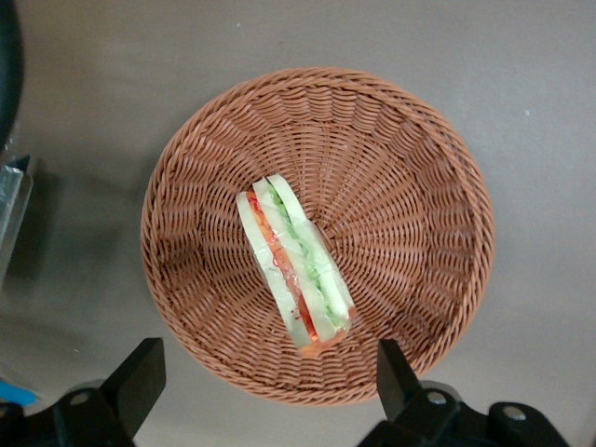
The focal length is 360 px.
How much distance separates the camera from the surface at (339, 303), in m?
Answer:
0.245 metres
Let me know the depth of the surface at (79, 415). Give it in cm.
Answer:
9.7 centimetres
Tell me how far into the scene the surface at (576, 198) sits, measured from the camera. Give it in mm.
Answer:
332 millimetres
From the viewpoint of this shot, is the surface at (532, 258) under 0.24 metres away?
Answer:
No
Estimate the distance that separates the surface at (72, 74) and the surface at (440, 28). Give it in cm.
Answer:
33.3 centimetres
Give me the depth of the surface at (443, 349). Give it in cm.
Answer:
31.0 centimetres
